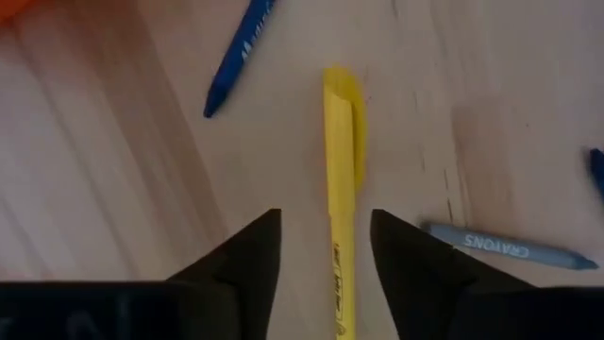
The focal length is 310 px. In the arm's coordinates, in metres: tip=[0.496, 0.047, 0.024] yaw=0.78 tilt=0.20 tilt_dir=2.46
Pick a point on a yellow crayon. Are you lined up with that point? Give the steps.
Yellow crayon: at (341, 197)
Spot straight below the gripper: (328, 209)
Error right in the picture ≈ 0.006 m
Error up in the picture ≈ 0.006 m
Picture right, in the arm's axes = (cos(yaw), sin(yaw)) = (cos(0.78), sin(0.78)) = (0.711, 0.703)
Picture up, in the arm's axes = (-sin(yaw), cos(yaw)) = (-0.703, 0.711)
Move = error right · picture right + error up · picture up = 0.006 · (0.711, 0.703) + 0.006 · (-0.703, 0.711) = (0.000, 0.008) m
Target = tip + move = (0.496, 0.047) + (0.000, 0.008) = (0.496, 0.055) m
Distance to move = √(0.000² + 0.008²) = 0.008 m
Lined up (within 0.02 m)? 0.008 < 0.02, so yes
